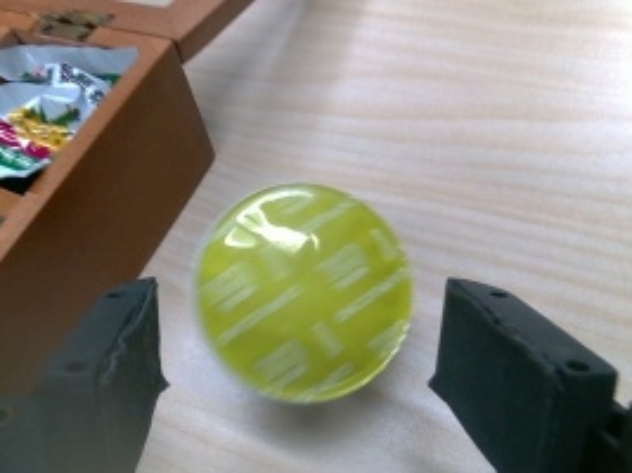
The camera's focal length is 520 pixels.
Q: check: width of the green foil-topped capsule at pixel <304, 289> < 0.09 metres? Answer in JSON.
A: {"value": true}
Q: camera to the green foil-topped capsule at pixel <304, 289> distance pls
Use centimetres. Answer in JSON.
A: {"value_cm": 12.2}
